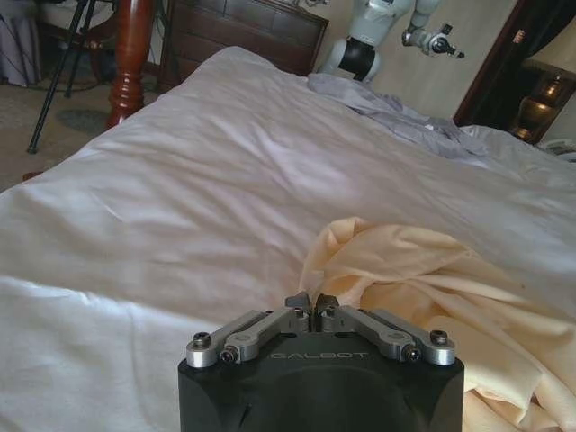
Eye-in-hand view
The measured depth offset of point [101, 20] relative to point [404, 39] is 0.36 metres.
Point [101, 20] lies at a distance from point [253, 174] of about 2.59 metres.
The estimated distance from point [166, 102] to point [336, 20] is 2.98 metres.
